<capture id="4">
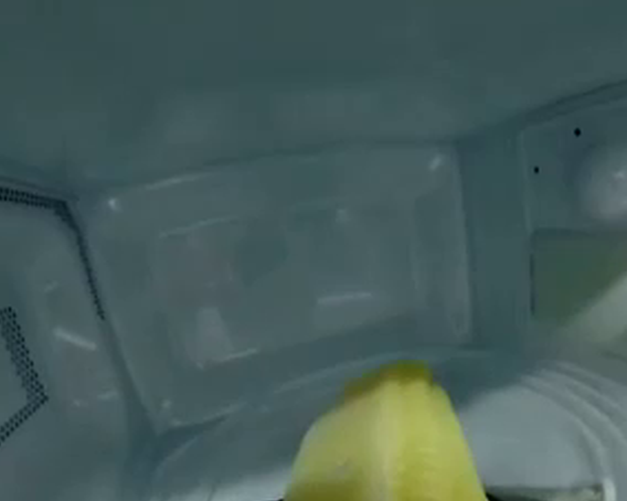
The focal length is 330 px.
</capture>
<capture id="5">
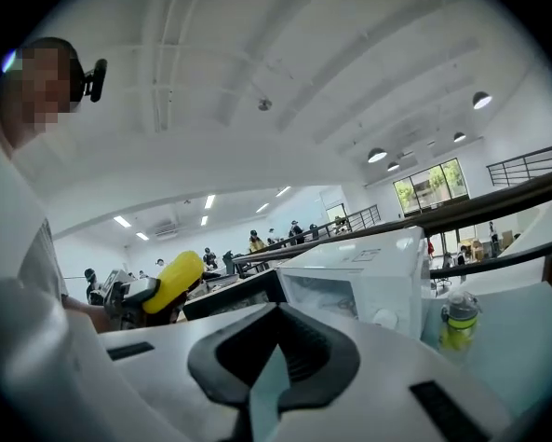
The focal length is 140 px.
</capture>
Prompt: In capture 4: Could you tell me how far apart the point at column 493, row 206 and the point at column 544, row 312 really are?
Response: 0.091 m

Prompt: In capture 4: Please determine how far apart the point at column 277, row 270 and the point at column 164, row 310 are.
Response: 0.086 m

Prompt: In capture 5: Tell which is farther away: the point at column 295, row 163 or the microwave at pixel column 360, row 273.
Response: The point at column 295, row 163

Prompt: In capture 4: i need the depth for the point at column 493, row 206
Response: 0.236 m

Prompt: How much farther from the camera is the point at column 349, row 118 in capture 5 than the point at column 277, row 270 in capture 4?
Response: 2.934 m

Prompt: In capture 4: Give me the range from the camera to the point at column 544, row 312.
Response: 0.189 m

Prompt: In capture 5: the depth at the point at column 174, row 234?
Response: 5.276 m

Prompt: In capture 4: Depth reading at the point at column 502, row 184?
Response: 0.223 m

